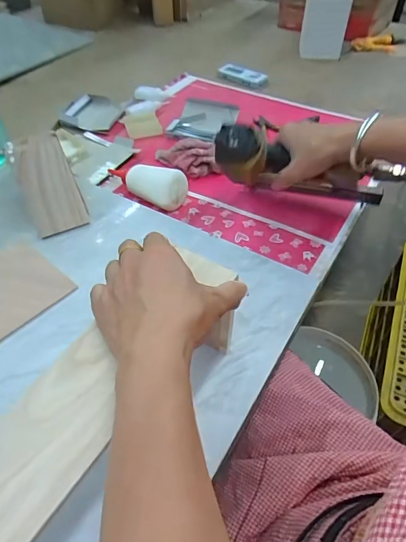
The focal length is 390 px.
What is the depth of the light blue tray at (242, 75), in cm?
99.5
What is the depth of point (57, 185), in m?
0.565
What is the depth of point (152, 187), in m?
0.630
